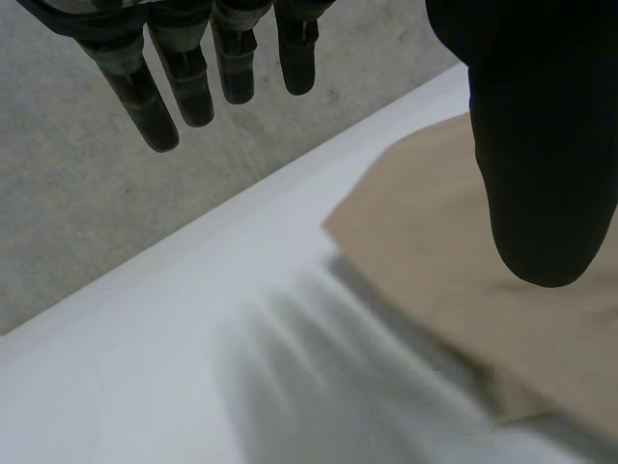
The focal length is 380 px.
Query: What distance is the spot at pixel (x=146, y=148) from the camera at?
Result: ~62.9 cm
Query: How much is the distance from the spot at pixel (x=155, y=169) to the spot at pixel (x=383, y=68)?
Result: ~49.7 cm
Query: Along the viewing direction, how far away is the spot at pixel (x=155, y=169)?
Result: ~64.1 cm
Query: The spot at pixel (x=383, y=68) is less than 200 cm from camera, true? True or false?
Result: true
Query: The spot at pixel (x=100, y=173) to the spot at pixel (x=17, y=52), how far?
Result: ~19.1 cm
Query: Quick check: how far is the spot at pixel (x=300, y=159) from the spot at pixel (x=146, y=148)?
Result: ~27.1 cm
